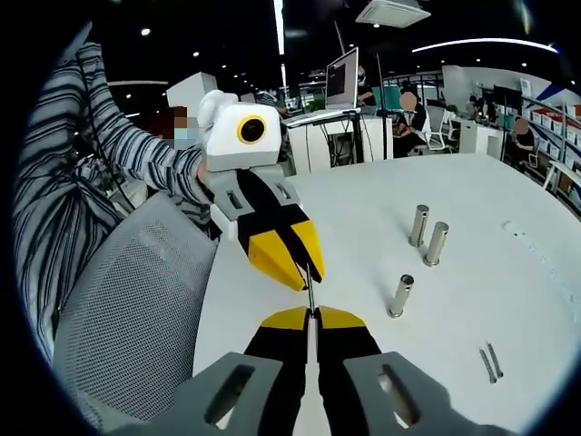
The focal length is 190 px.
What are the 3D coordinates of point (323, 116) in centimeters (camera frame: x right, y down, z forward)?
(6.8, -33.9, 54.9)

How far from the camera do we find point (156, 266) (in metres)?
0.218

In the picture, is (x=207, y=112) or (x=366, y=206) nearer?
(x=207, y=112)

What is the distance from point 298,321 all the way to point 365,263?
18.8 centimetres

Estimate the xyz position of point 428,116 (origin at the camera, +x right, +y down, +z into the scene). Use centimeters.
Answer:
(156.2, -130.6, 172.8)

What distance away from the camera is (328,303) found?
215mm

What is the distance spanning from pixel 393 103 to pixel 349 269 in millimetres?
1782

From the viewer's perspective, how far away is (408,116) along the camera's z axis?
1884 millimetres

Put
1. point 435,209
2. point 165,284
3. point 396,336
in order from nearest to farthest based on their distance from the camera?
point 396,336, point 165,284, point 435,209

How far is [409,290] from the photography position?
5.92 inches

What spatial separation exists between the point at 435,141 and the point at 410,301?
263.4cm

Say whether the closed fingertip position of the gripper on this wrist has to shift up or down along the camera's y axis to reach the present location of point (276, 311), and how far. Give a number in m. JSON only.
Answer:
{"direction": "down", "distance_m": 0.047}

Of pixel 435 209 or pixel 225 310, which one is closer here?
pixel 225 310

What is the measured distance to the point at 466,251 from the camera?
0.222 meters

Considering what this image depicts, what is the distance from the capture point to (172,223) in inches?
11.08

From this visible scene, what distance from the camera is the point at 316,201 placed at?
42.7 cm

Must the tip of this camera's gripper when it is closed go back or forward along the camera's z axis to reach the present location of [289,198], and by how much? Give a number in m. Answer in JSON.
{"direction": "forward", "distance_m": 0.048}

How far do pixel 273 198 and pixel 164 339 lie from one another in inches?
9.12

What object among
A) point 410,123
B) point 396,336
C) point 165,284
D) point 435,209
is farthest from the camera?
point 410,123

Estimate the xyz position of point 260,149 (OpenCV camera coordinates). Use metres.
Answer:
(-0.039, -0.069, 0.170)

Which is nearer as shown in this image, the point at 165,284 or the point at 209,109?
the point at 209,109

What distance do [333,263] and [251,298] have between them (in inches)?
4.93

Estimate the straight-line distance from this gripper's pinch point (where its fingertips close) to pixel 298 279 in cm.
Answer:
2.7

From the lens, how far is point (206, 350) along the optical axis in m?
0.173

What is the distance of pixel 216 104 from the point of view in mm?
142

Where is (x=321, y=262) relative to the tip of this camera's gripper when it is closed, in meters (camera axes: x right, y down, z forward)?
(0.010, -0.033, 0.009)

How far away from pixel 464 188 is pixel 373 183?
10.50 inches
